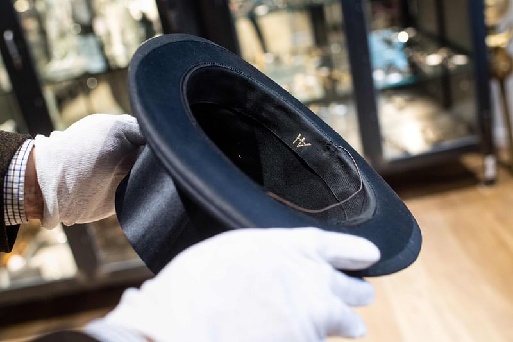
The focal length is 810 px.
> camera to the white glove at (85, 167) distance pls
73.1 cm
